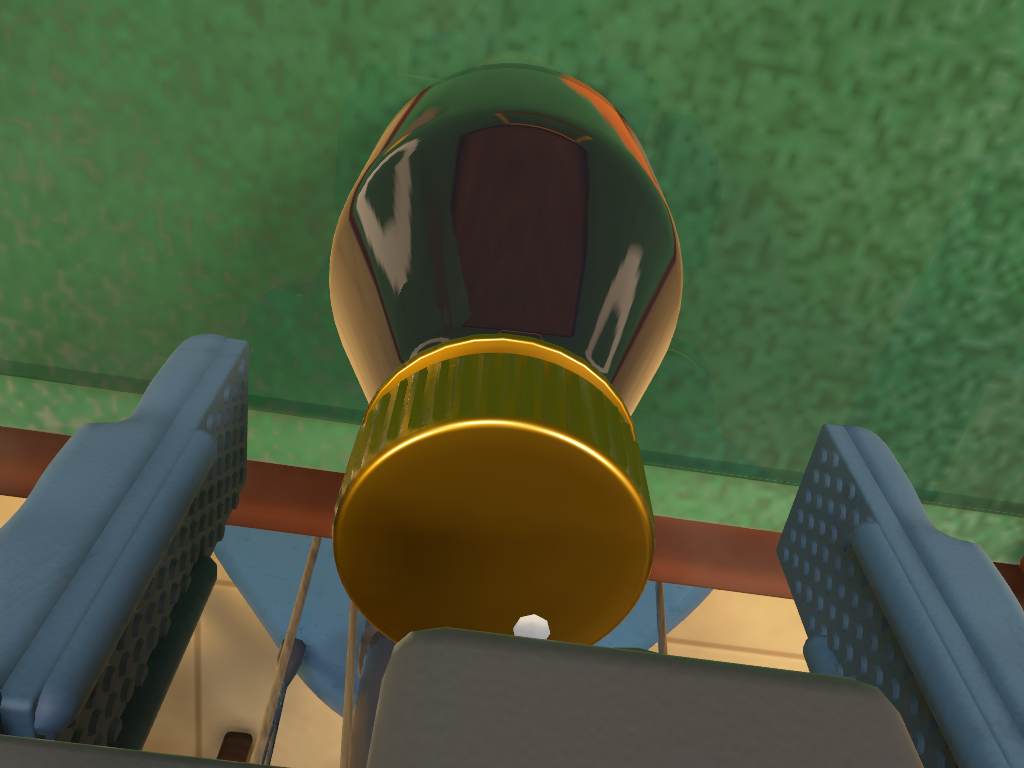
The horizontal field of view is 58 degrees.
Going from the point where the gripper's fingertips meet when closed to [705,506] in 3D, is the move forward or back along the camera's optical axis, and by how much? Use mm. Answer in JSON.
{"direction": "forward", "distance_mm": 97}

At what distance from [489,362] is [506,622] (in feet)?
0.104

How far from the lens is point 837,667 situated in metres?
0.135

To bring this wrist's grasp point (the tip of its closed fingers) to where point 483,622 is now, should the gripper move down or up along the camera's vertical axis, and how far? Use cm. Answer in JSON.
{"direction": "down", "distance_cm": 1.8}

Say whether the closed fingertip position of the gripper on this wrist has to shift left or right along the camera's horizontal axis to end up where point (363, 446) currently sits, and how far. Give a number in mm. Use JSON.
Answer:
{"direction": "left", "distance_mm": 20}

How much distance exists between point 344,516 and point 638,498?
0.109 ft

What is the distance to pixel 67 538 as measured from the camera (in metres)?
0.101

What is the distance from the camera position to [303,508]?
10.52 inches

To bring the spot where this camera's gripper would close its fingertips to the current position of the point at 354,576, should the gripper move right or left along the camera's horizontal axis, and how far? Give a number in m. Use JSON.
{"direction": "left", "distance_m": 0.021}

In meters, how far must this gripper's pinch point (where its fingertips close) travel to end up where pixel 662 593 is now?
0.602

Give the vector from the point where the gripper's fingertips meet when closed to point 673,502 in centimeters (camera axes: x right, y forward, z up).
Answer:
(4.2, 9.7, -2.1)

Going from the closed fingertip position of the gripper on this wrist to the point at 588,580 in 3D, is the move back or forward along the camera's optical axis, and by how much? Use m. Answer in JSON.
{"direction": "back", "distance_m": 0.049}

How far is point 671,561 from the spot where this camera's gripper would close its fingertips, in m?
0.132

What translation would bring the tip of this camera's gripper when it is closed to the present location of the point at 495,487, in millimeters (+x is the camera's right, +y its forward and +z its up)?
(-5, -56, 0)

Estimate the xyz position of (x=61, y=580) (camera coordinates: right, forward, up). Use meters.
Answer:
(-0.047, 0.095, -0.020)

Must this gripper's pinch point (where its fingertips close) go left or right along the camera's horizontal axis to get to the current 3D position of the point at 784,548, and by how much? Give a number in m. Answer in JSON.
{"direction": "right", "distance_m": 0.045}

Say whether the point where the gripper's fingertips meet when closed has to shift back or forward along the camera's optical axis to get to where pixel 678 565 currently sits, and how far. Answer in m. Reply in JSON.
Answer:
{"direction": "forward", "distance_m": 0.118}

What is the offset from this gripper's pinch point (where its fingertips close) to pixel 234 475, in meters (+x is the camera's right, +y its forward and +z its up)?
(-0.048, -0.008, -0.003)

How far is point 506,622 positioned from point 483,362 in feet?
0.104

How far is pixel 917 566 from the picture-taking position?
0.401 feet
